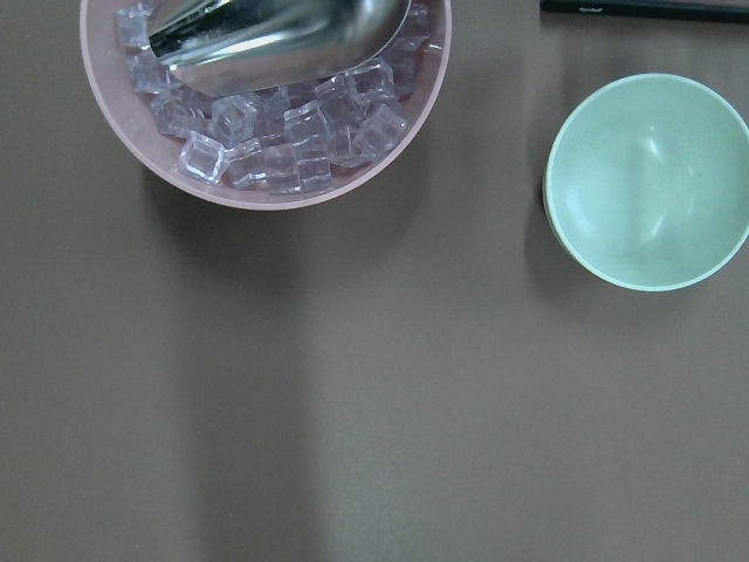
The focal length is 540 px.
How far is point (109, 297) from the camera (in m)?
0.39
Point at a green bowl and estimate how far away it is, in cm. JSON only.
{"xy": [646, 182], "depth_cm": 38.8}
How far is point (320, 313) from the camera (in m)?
0.40
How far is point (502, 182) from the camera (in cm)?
39.5
